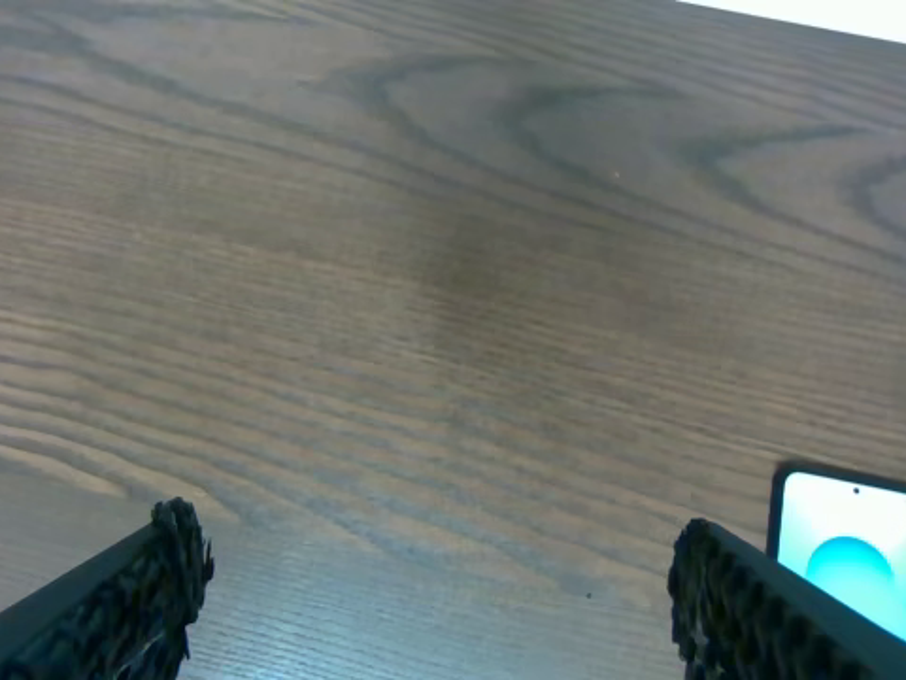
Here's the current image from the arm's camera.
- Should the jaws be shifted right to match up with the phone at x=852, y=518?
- Yes
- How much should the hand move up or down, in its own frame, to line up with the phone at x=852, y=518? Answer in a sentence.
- The up/down move of the end effector in its own frame that lines it up with the phone at x=852, y=518 is 5.4 in down.
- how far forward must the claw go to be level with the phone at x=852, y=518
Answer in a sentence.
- Ignoring sideways offset, the phone at x=852, y=518 is ahead of the fingertips along the gripper's axis by 6.3 in.
